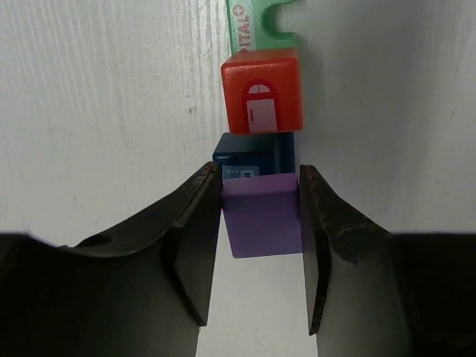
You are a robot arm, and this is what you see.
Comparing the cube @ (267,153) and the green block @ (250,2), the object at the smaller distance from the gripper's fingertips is the cube.
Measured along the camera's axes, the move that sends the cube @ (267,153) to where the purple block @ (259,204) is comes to 0.1 inches left, 0.7 inches down and 1.1 inches back.
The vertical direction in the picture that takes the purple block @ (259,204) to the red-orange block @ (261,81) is up.
